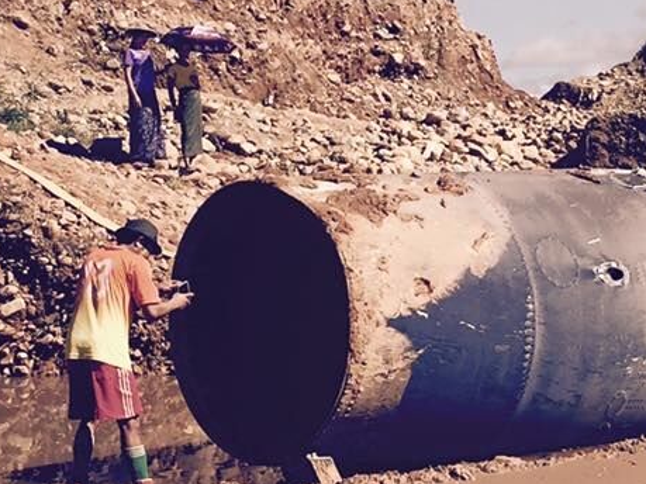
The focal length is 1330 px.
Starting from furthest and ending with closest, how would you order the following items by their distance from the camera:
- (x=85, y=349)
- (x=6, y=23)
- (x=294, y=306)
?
1. (x=6, y=23)
2. (x=294, y=306)
3. (x=85, y=349)

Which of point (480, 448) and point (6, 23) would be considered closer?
point (480, 448)

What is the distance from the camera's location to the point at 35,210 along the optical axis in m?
11.4

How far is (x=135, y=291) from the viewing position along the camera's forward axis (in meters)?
6.54

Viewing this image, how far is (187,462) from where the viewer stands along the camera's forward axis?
7.89 meters

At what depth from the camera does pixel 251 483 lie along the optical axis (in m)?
7.14

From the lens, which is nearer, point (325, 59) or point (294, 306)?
point (294, 306)

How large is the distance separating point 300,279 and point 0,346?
3680mm

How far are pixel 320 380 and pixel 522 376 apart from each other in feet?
3.68

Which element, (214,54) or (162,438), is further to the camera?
(214,54)

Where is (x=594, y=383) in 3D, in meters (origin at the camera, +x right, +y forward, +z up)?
(1.38, 6.73, -0.72)

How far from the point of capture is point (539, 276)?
659 centimetres

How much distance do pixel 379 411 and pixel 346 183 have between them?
125 cm

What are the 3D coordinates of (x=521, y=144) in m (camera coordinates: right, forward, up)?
(2.79, 18.59, 1.37)

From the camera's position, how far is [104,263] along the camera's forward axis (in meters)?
6.50

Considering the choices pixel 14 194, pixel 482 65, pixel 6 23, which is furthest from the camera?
pixel 482 65

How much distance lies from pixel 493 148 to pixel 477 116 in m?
2.64

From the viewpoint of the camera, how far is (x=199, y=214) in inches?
281

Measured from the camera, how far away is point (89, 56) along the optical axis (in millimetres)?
17746

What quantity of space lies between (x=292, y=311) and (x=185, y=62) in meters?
7.16

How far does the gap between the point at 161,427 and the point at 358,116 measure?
11.3 m

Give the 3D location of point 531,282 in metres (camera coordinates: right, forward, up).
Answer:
(1.03, 6.56, -0.20)

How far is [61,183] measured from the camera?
12392mm
